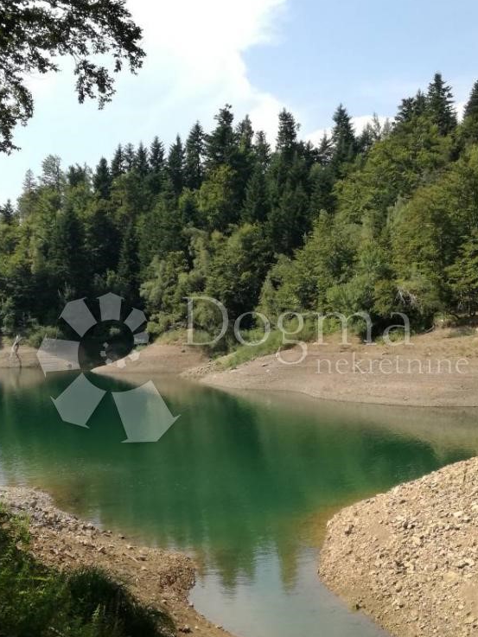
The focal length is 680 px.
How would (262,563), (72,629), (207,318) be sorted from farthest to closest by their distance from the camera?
(207,318) → (262,563) → (72,629)

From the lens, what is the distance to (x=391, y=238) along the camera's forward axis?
5799cm

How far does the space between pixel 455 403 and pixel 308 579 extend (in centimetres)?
2534

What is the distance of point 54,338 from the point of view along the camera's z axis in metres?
76.8

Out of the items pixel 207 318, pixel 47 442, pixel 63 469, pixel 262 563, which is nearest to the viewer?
pixel 262 563

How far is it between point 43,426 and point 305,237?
41001mm

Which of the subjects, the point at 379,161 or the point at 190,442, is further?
the point at 379,161

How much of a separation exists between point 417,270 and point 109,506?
3533 centimetres

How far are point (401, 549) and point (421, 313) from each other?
36318mm

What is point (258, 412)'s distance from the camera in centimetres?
3984

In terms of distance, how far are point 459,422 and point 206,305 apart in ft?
124

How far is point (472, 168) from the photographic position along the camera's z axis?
5078cm

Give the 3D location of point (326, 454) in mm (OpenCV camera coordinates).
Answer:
(3532, 5489, 27140)

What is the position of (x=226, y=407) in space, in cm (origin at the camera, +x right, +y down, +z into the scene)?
(-80, 561, 4251)

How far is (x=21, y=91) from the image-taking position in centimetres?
769

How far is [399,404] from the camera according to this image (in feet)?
128

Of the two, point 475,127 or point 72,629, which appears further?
point 475,127

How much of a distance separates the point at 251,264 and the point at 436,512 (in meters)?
56.7

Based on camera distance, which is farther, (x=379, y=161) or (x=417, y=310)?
(x=379, y=161)

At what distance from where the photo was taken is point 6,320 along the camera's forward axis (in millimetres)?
77722

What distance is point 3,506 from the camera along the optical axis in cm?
1322

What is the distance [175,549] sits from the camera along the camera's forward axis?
1652 cm

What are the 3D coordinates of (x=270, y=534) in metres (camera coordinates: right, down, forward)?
(0.83, 5.61, 17.33)
